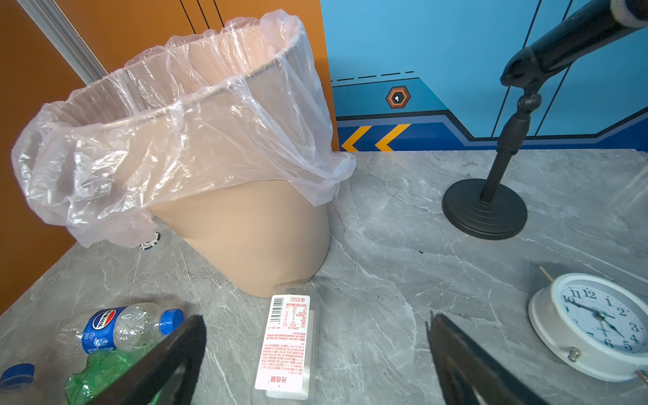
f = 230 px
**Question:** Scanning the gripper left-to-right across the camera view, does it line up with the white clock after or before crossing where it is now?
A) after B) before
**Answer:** A)

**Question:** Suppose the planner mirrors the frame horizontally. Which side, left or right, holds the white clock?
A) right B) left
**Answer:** B)

